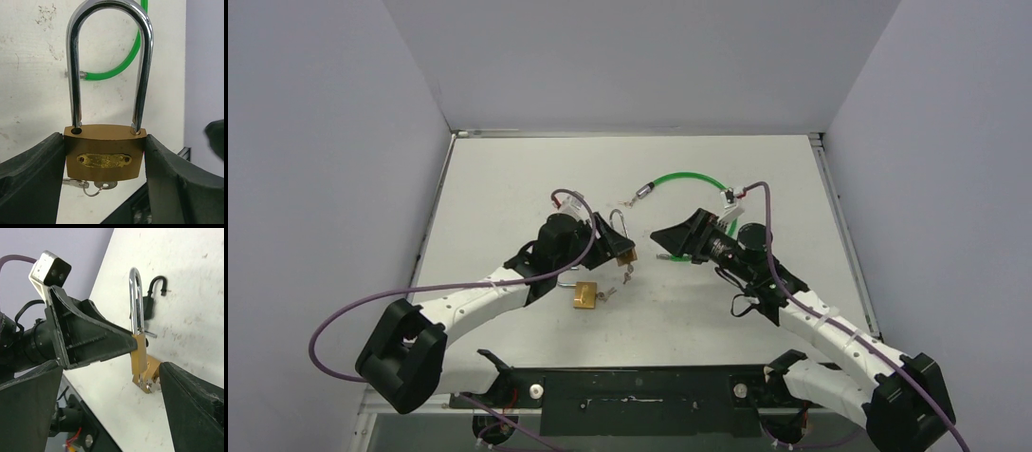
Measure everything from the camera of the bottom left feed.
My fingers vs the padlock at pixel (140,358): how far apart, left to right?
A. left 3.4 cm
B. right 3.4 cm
B

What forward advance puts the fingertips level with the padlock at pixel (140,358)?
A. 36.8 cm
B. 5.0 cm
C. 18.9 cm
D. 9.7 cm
B

